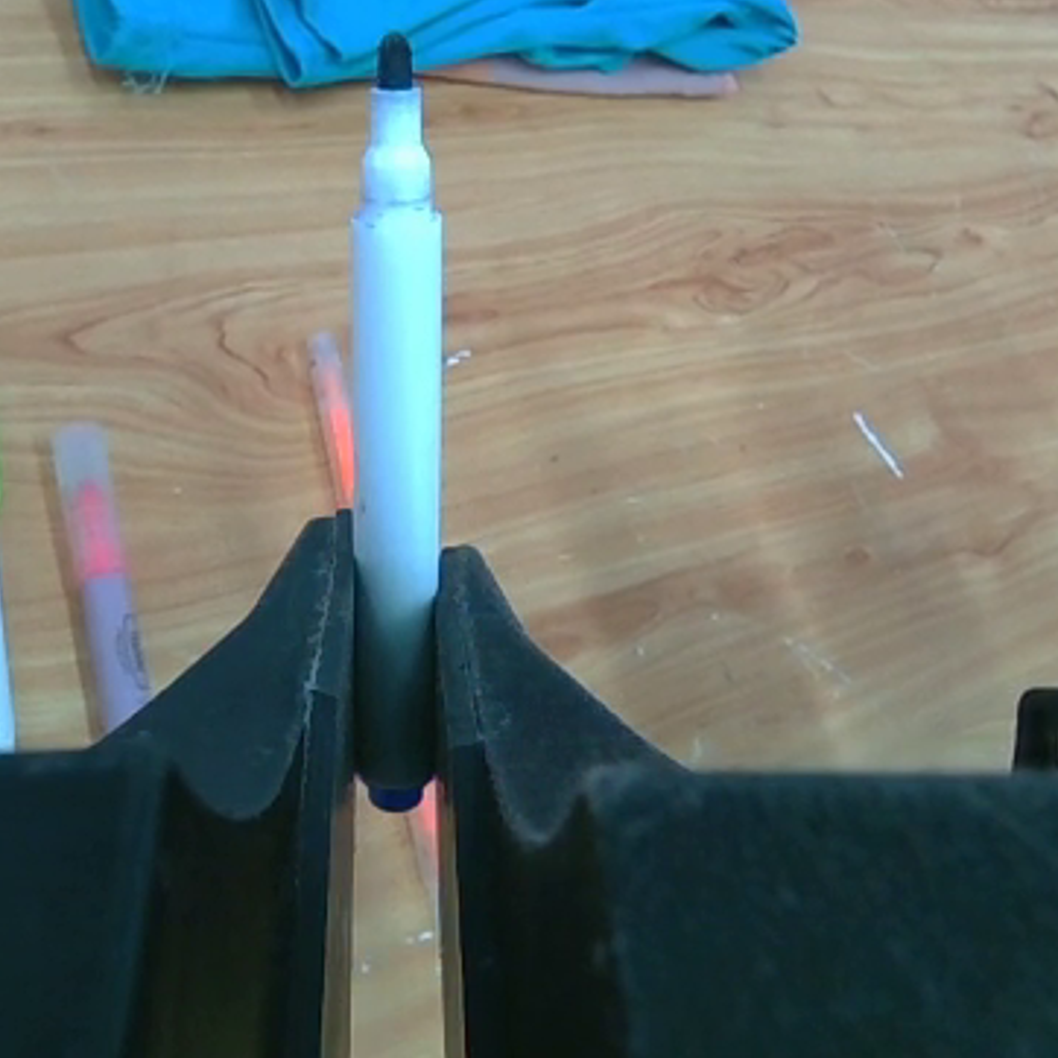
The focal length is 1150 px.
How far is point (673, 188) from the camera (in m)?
0.410
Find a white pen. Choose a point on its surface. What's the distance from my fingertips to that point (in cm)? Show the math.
Where the fingertips would meet: at (401, 561), depth ≈ 14.9 cm
White pen: at (398, 220), depth ≈ 10.7 cm
Ahead = object depth - fingertip depth = 10.7 - 14.9 = -4.2 cm
Right of the fingertips ≈ 0.0 cm
Down from the fingertips ≈ -3.7 cm
Total distance = sqrt(ahead^2 + right^2 + down^2) = sqrt((-4.2)^2 + 0.0^2 + (-3.7)^2) = 5.6 cm
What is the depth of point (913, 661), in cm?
34.9
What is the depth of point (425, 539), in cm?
11.9
